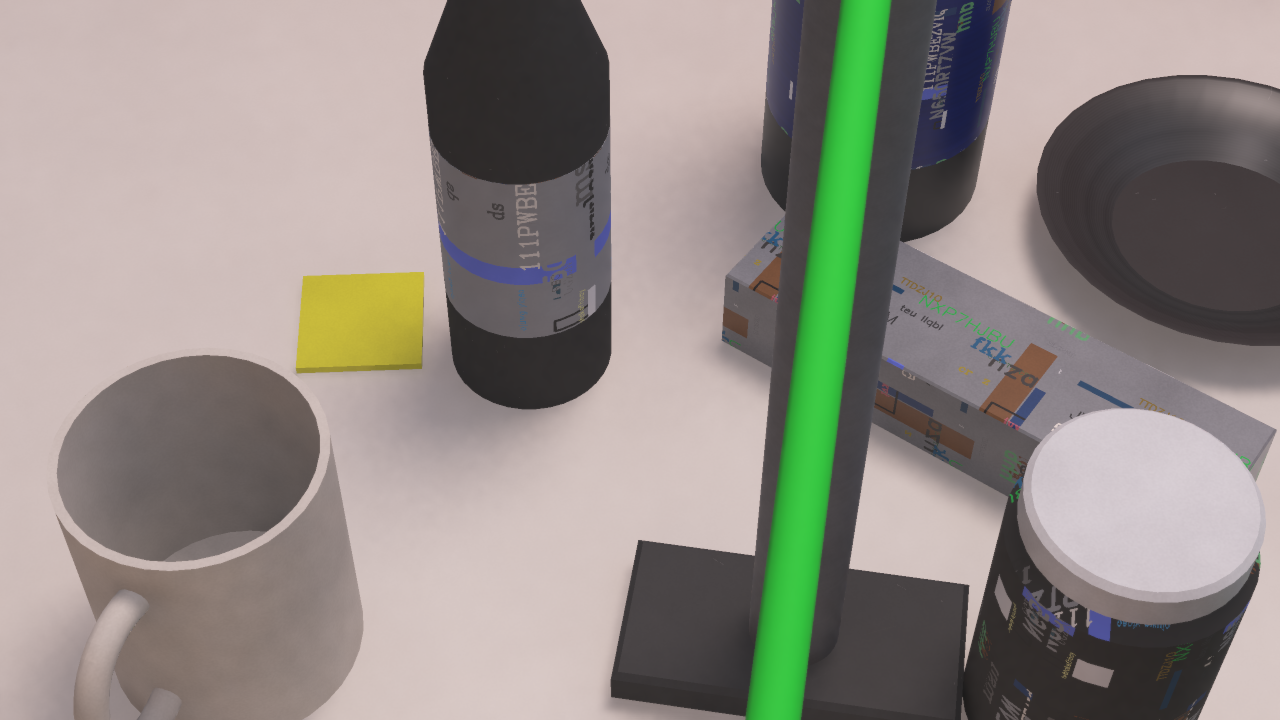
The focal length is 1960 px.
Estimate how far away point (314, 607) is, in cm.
60.0
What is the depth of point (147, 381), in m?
0.61
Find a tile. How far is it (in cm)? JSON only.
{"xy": [361, 322], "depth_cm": 73.9}
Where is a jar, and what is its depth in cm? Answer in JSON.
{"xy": [1116, 574], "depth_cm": 53.2}
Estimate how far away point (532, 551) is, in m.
0.68
